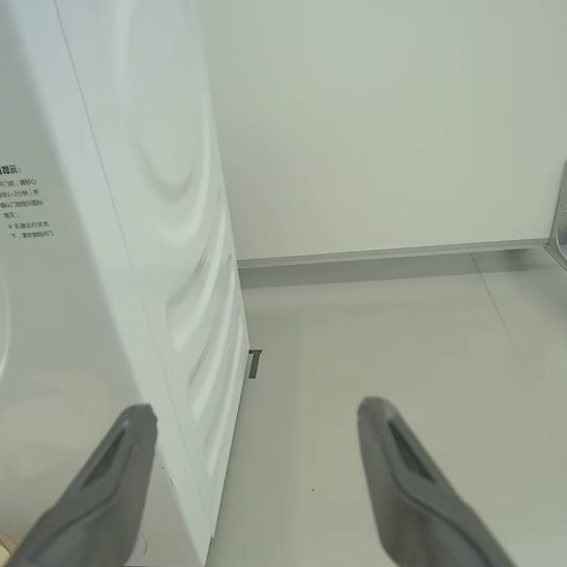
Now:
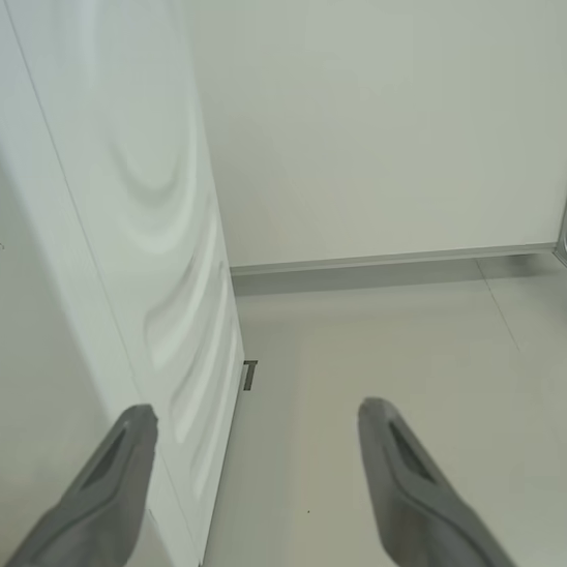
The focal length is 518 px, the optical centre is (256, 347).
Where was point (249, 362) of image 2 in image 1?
[254, 351]
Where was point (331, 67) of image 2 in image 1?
[335, 68]
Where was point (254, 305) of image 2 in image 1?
[259, 297]
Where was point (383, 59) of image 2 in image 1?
[385, 61]
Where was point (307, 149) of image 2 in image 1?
[311, 146]
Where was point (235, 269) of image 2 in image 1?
[242, 262]
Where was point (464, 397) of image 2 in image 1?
[459, 385]
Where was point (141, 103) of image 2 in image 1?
[164, 104]
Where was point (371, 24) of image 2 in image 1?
[374, 27]
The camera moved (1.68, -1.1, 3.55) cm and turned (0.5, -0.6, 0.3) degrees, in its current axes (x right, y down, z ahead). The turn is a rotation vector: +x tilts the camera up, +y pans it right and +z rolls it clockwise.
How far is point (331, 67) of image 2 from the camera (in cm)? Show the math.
Same point in image 1: (335, 68)
Lens distortion: small
Corrected for the turn = (335, 68) rotated by (-0.5, 0.6, -0.3) degrees = (339, 73)
Parallax in x = 339 − 331 = 8 px, too small to triangulate
Depth ≈ 77.5 cm
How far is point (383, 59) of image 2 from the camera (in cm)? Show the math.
Same point in image 1: (385, 61)
Lens distortion: small
Corrected for the turn = (385, 61) rotated by (-0.5, 0.6, -0.3) degrees = (389, 65)
Parallax in x = 389 − 383 = 6 px, too small to triangulate
Depth ≈ 76.5 cm
